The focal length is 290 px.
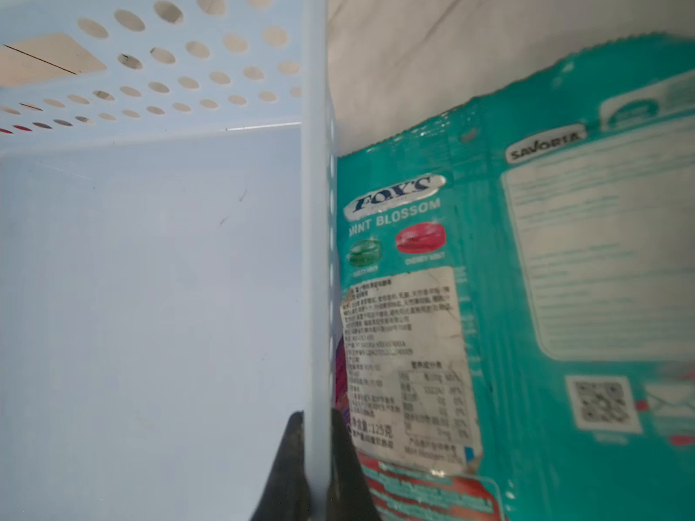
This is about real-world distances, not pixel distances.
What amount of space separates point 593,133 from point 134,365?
0.216 metres

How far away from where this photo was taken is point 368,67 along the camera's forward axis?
0.443 ft

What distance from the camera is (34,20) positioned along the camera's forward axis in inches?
3.04

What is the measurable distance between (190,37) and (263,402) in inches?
5.61

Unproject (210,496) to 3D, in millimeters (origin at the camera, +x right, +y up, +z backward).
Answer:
(-71, -115, -144)

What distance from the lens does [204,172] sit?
0.142 m

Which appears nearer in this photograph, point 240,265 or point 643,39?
point 643,39

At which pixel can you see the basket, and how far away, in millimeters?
(137, 292), 145 millimeters

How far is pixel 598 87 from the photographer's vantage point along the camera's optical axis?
0.100 metres

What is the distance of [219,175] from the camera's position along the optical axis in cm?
14.2

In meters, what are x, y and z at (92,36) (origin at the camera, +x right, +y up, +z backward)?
(-0.081, 0.067, -0.084)

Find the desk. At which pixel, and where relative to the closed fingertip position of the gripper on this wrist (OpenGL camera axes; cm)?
[407, 67], offset (3.5, 12.7, -3.3)

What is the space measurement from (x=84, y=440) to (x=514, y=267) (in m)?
0.227

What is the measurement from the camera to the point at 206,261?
5.65 inches

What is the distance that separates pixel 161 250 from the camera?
0.145m

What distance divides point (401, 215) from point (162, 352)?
0.450 ft

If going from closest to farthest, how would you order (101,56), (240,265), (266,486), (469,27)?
(266,486)
(101,56)
(469,27)
(240,265)

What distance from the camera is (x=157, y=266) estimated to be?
0.477ft

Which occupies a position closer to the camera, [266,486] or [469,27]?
[266,486]
